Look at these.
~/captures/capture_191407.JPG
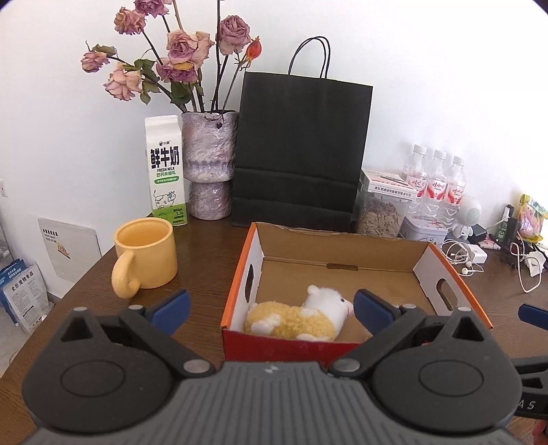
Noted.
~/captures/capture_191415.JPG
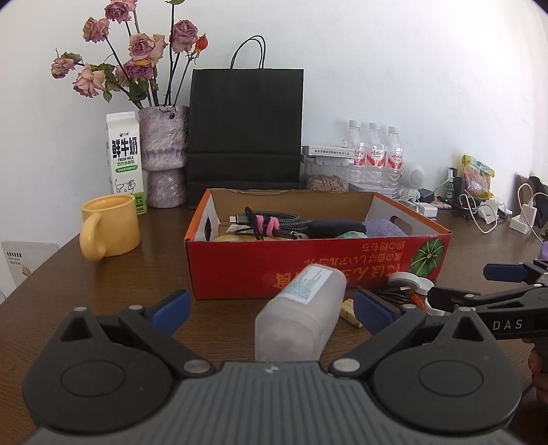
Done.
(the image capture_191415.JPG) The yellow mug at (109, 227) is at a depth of 0.321 m.
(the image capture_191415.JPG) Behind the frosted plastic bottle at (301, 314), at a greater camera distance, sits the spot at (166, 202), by 0.416 m.
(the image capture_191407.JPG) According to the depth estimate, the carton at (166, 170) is 0.474 m from the camera.
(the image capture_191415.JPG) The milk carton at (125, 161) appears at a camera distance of 0.472 m.
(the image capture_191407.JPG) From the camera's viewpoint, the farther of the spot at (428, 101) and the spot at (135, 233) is the spot at (428, 101).
